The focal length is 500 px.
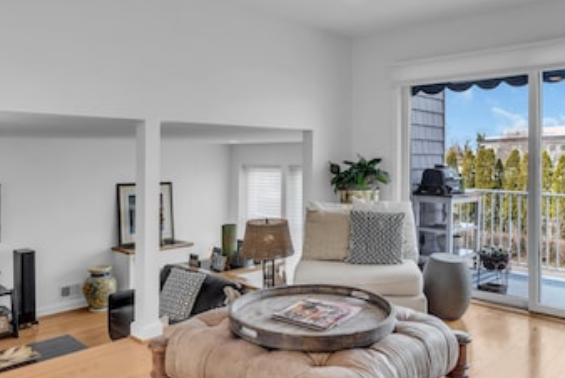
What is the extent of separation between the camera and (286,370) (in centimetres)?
182

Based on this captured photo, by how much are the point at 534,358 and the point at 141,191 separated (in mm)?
2808

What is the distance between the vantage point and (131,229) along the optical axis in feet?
21.8

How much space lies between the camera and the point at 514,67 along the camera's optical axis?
3.96 meters

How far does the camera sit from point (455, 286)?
12.4 feet

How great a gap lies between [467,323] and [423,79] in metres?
2.17

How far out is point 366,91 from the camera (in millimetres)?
5005

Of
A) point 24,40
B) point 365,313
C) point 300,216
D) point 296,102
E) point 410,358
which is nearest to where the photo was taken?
point 410,358

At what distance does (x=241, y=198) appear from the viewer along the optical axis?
301 inches

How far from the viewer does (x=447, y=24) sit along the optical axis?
4.32m

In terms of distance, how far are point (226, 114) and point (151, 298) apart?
4.91ft

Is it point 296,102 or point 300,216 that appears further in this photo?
point 300,216

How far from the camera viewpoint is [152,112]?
3541mm

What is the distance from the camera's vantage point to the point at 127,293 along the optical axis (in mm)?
4627

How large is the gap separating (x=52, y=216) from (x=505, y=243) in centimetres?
498

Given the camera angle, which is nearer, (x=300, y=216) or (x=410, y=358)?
(x=410, y=358)

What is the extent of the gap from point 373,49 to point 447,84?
0.84 meters

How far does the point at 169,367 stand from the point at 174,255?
4.78 metres

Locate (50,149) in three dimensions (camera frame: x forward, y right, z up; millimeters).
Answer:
(5925, -2711, 477)

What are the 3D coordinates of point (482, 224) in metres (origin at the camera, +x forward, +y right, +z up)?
(4.59, 1.87, -0.33)

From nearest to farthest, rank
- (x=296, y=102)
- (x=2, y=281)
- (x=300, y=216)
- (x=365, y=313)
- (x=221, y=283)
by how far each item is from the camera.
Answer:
(x=365, y=313) < (x=221, y=283) < (x=296, y=102) < (x=2, y=281) < (x=300, y=216)

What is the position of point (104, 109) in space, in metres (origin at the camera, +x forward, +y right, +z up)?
(3.28, -1.17, 0.53)

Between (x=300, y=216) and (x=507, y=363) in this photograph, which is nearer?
(x=507, y=363)
